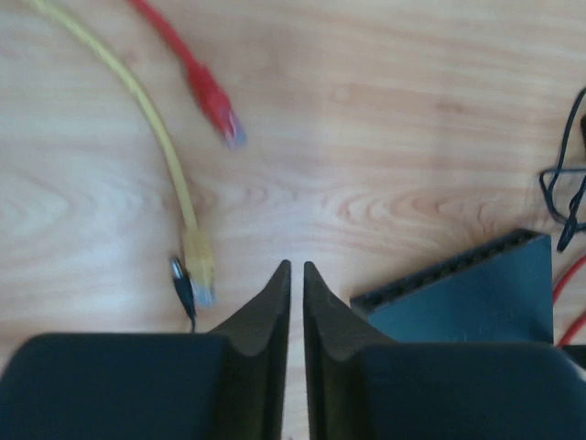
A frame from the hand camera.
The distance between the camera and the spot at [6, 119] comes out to 16 centimeters.
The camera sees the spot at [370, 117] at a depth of 22 centimeters.
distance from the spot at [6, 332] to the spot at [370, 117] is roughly 23 centimeters
